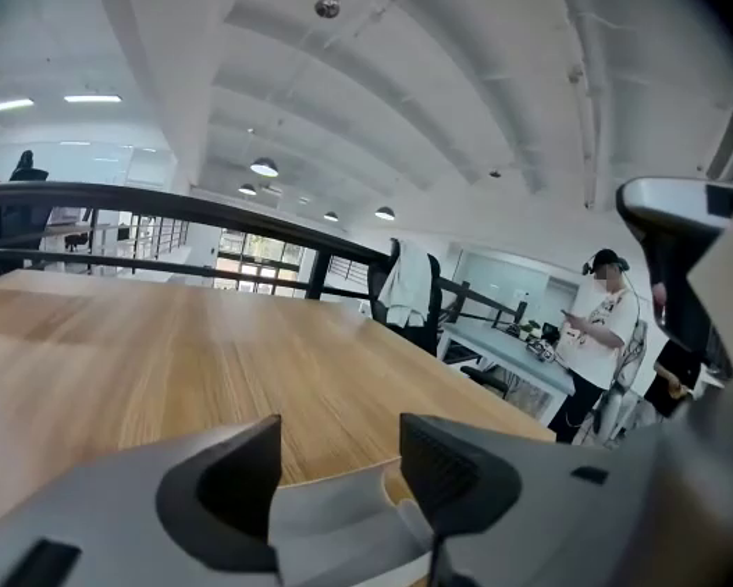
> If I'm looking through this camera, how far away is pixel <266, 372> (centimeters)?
approximately 25.6 centimeters
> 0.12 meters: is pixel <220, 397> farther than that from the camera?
yes
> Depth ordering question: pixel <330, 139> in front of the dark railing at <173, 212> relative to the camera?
no
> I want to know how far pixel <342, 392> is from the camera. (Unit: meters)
approximately 0.270 meters
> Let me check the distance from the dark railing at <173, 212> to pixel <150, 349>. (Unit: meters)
approximately 0.541 meters
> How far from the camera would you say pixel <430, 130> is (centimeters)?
approximately 328.8 centimeters
